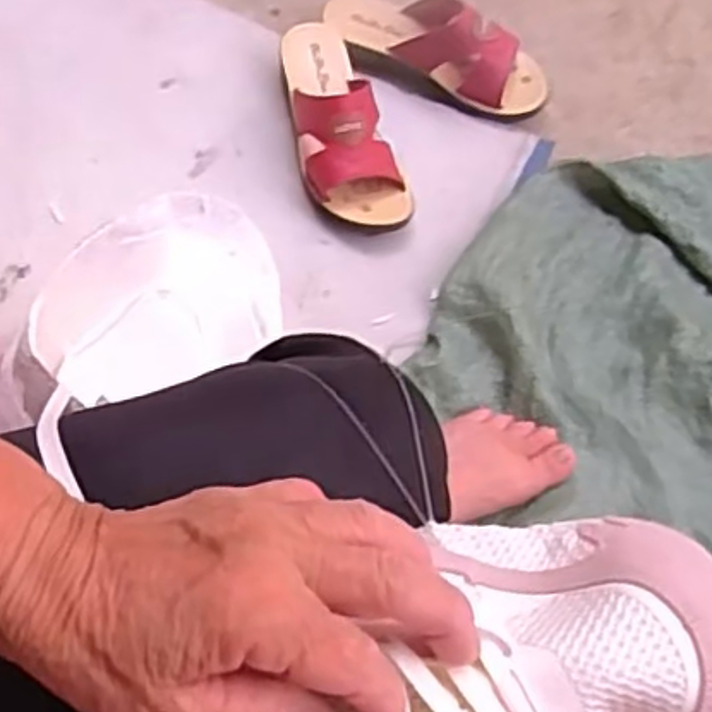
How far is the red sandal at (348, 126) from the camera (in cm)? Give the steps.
Edges: (299, 24), (375, 230)
True span ≈ 20.4 cm
Span in pixels = √((375 - 299)² + (230 - 24)²) = 220 px
Focal length ≈ 950 px
Distance from the camera = focal length × true span / span in pixels = 950 × 20.4 / 220 = 88.1 cm
